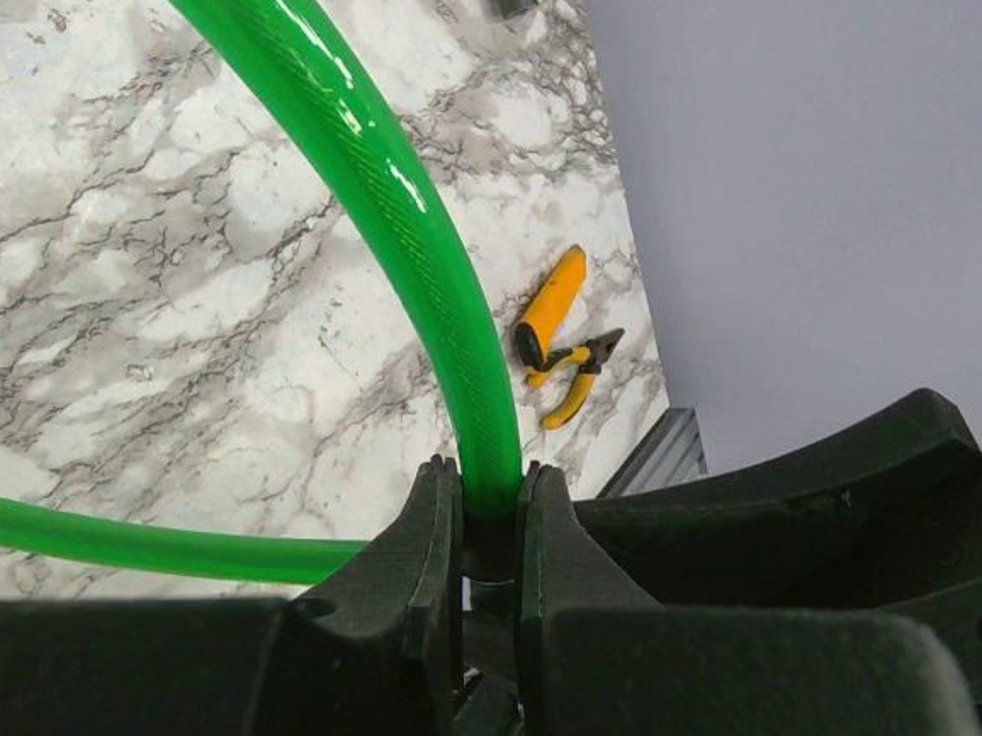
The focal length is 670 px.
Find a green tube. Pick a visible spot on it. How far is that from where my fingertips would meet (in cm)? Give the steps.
Where the fingertips would meet: pixel (500, 482), depth ≈ 14.9 cm
Green tube: pixel (17, 526), depth ≈ 16.5 cm
Ahead = object depth − fingertip depth = 16.5 − 14.9 = 1.6 cm
Right of the fingertips ≈ -12.2 cm
Down from the fingertips ≈ 1.3 cm
Distance = √(ahead² + right² + down²) = √(1.6² + (-12.2)² + 1.3²) = 12.4 cm
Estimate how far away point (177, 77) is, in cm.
30.6
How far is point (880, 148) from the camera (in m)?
0.558
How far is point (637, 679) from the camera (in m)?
0.031
